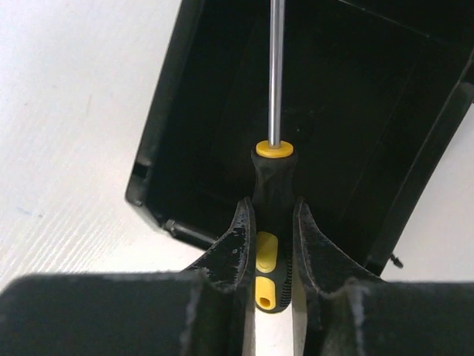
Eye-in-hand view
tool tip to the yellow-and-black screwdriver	38 millimeters
